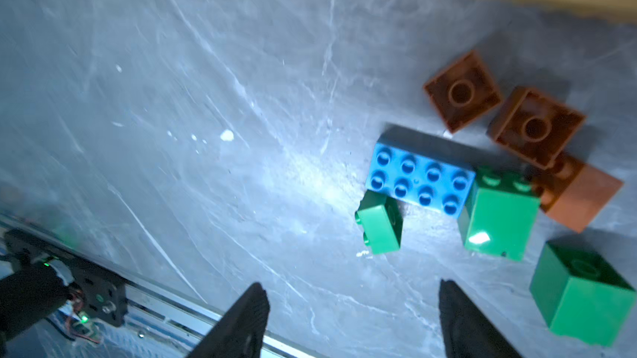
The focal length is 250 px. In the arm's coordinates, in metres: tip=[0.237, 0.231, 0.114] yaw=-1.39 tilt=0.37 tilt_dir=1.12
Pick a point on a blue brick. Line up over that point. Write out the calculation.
Blue brick: pixel (420, 177)
Where the gripper would land: (378, 207)
Offset right in the picture: about 0.023 m
Offset up in the picture: about 0.017 m
Picture right, in the arm's axes = (cos(yaw), sin(yaw)) = (cos(-1.39), sin(-1.39)) = (0.180, -0.984)
Picture up, in the arm's axes = (-sin(yaw), cos(yaw)) = (0.984, 0.180)
Move = offset right * picture right + offset up * picture up = 0.023 * (0.180, -0.984) + 0.017 * (0.984, 0.180) = (0.021, -0.020) m
New position = tip + move = (0.237, 0.231) + (0.021, -0.020) = (0.258, 0.211) m
Distance to move = sqrt(0.021^2 + (-0.020)^2) = 0.029 m
Lined up before moving (within 0.02 m)? 0.029 >= 0.02, so no
